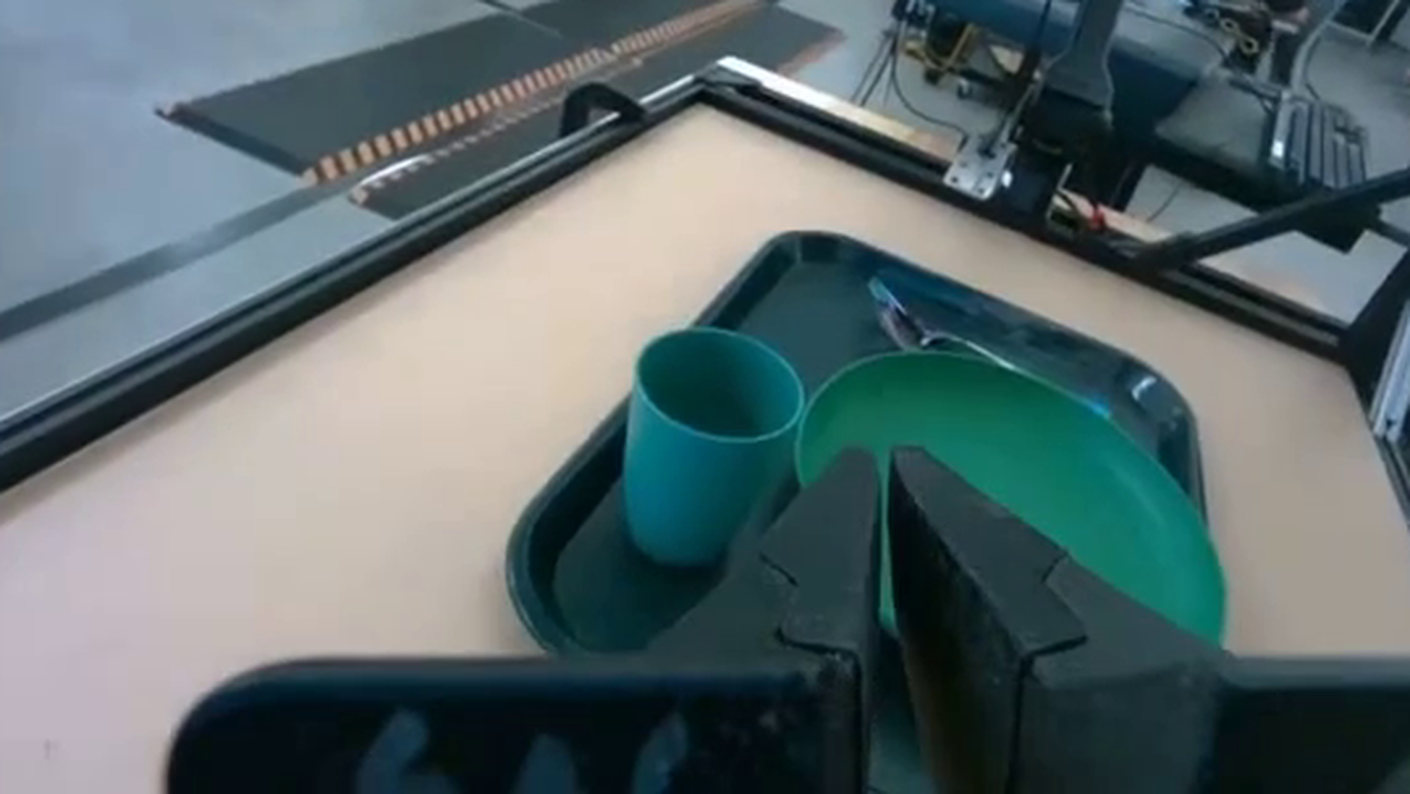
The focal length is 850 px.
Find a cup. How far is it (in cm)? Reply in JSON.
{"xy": [722, 391], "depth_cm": 43.0}
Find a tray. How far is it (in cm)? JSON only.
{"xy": [598, 598], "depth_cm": 40.4}
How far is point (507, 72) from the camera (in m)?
2.79
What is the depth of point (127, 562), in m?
0.37
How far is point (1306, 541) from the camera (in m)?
0.59
